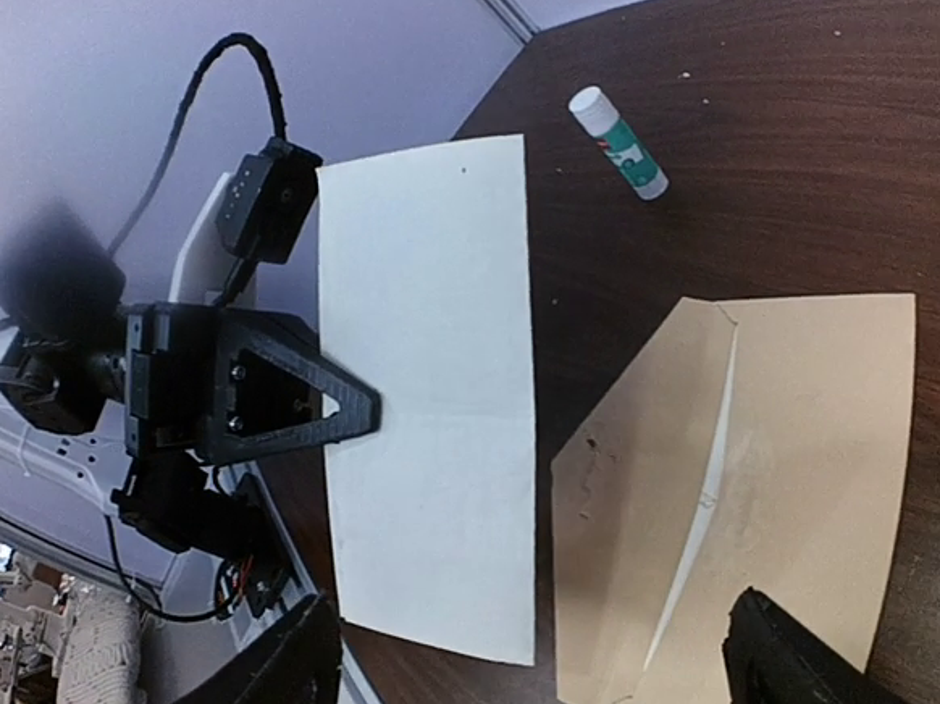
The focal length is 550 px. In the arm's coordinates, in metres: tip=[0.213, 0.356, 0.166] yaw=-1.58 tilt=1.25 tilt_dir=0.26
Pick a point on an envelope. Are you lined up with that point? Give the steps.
Envelope: at (740, 459)
Going straight down, the gripper lands at: (768, 667)
Error right in the picture ~ 0.007 m, ignoring height (the point only appears left of the landing spot because of the viewpoint)
Error up in the picture ~ 0.095 m
Picture right, in the arm's axes = (cos(yaw), sin(yaw)) = (cos(-1.58), sin(-1.58)) = (-0.009, -1.000)
Picture up, in the arm's axes = (-sin(yaw), cos(yaw)) = (1.000, -0.009)
Move = error right * picture right + error up * picture up = 0.007 * (-0.009, -1.000) + 0.095 * (1.000, -0.009) = (0.095, -0.008) m
New position = tip + move = (0.213, 0.356) + (0.095, -0.008) = (0.308, 0.348) m
Distance to move = sqrt(0.095**2 + (-0.008)**2) = 0.095 m
Lined up (within 0.02 m)? 0.095 >= 0.02, so no
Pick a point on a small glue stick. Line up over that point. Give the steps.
Small glue stick: at (590, 107)
Going straight down, the gripper lands at: (768, 667)
Error right in the picture ~ 0.010 m, ignoring height (the point only appears left of the landing spot because of the viewpoint)
Error up in the picture ~ 0.296 m
Picture right, in the arm's axes = (cos(yaw), sin(yaw)) = (cos(-1.58), sin(-1.58)) = (-0.009, -1.000)
Picture up, in the arm's axes = (-sin(yaw), cos(yaw)) = (1.000, -0.009)
Move = error right * picture right + error up * picture up = 0.010 * (-0.009, -1.000) + 0.296 * (1.000, -0.009) = (0.296, -0.013) m
New position = tip + move = (0.213, 0.356) + (0.296, -0.013) = (0.509, 0.343) m
Distance to move = sqrt(0.296**2 + (-0.013)**2) = 0.296 m
Lined up already (within 0.02 m)? 0.296 >= 0.02, so no
